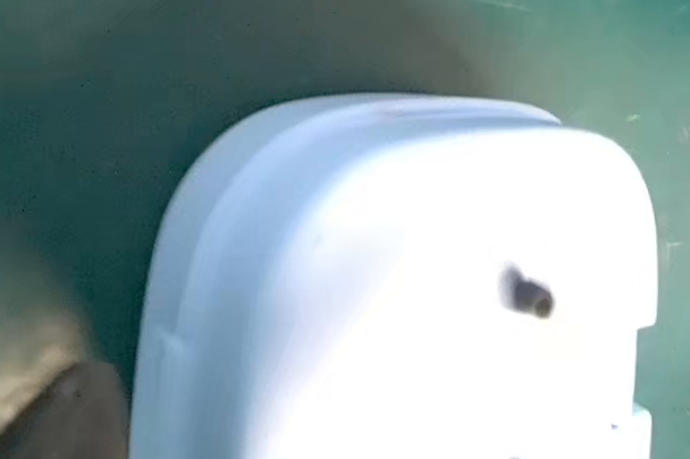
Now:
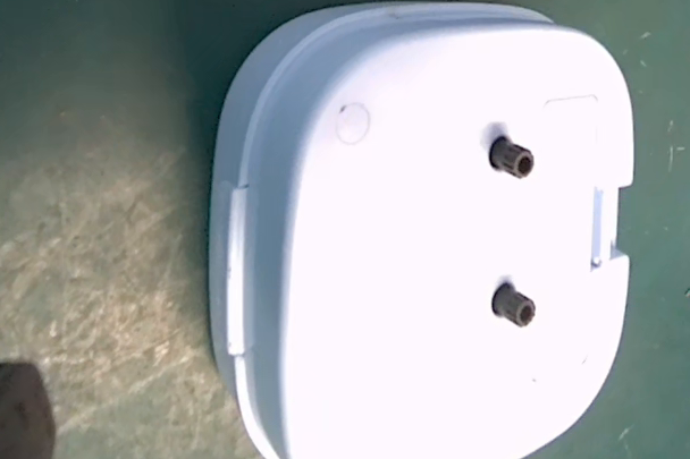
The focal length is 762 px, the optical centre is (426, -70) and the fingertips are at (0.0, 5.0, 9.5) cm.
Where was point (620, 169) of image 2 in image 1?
[643, 303]
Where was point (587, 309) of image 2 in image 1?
out of view
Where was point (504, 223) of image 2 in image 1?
[518, 382]
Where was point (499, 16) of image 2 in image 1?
[501, 115]
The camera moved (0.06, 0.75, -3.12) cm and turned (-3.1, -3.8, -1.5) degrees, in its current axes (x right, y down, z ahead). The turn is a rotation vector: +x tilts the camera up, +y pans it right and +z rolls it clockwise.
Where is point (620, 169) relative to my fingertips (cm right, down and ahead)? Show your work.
In image 1: (643, 303)
Lens distortion: small
Corrected for the turn = (643, 303) rotated by (3.1, 3.8, 1.5) degrees = (683, 266)
Shift in y = 266 − 169 = 97 px
Pixels from centre = 266 − (-70) = 336 px
Depth = (focal length × move down − pixels from centre × move ahead) / shift = (762 × 0.75 − 336 × (-3.12)) / 97 = (571.5 − (-1048.32)) / 97 = 1619.82 / 97 = 16.7 cm
Right of the camera ≈ 4.2 cm
Down from the camera ≈ 4.9 cm
From the fingertips = (right, down, depth) − fingertips = (4.2, 4.9, 16.7) − (0.0, 5.0, 9.5) = (4.2, -0.1, 7.2) cm
Between the fingers? no
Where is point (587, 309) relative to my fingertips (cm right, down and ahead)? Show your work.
In image 1: out of view, so can't triangulate
Depth ≈ 17.2 cm
Right of the camera ≈ 3.6 cm
Down from the camera ≈ 8.0 cm
From the fingertips = (right, down, depth) − fingertips = (3.6, 8.0, 17.2) − (0.0, 5.0, 9.5) = (3.6, 3.0, 7.7) cm
Between the fingers? no
